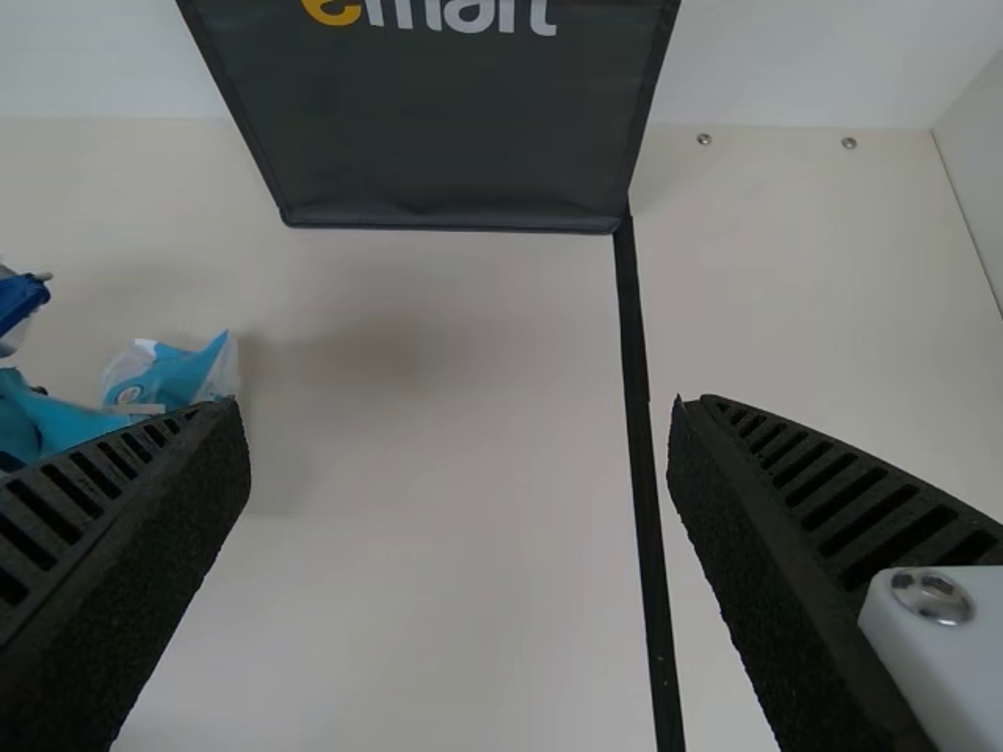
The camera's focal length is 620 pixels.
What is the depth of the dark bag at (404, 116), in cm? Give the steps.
Real size ≈ 29.4 cm
Edge pixels: (234, 116), (646, 116)
Size in the image = 646 - 234 = 412 px
Depth = focal length * real size / size in the image = 620 * 29.4 / 412 = 44.2 cm
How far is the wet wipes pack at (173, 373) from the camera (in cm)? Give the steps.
Real size ≈ 10.3 cm
Edge pixels: (102, 380), (237, 368)
Size in the image = sqrt((237 - 102)^2 + (380 - 368)^2) = 136 px
Depth = focal length * real size / size in the image = 620 * 10.3 / 136 = 47.0 cm
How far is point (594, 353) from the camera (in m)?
0.49
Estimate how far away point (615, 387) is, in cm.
48.1
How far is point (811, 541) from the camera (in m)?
0.08
